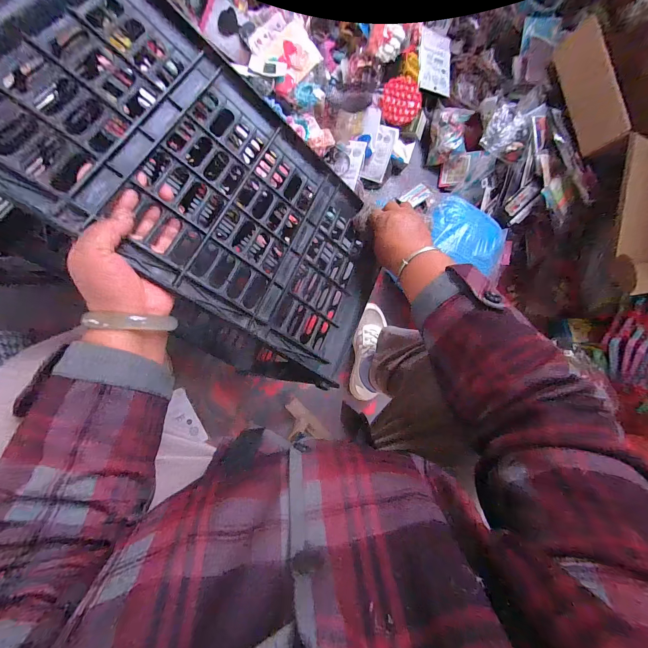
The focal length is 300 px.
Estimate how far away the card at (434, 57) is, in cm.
74.6
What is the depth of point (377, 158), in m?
0.752
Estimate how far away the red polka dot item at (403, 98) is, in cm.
72.7
